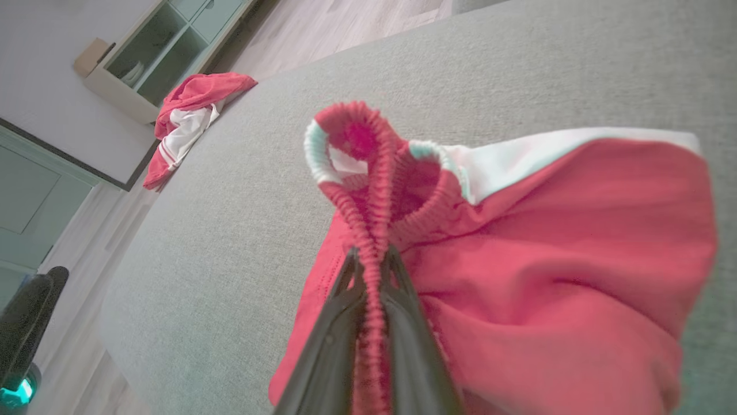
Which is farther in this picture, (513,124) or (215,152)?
(215,152)

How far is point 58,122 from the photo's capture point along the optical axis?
149.7 centimetres

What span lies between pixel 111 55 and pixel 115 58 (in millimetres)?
40

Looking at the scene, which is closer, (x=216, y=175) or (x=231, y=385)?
(x=231, y=385)

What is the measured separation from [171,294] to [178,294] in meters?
0.017

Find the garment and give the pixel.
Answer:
[547, 260]

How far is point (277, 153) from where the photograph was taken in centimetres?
29.9

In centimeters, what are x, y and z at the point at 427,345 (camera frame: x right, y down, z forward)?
(1.3, 2.6, 6.3)

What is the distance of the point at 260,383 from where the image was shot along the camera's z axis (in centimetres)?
19.2

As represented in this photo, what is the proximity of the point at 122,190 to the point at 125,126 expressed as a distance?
1.417ft

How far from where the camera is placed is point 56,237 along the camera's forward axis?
7.087 feet

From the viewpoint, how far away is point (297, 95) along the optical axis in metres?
0.348

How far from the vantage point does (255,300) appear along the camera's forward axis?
223 millimetres

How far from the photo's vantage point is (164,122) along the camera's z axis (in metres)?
0.493

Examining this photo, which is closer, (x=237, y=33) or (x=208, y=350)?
(x=208, y=350)

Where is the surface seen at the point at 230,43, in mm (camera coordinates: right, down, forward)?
(-1094, -1481, 2202)

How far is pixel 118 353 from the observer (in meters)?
0.339

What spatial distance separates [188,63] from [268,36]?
1.804ft
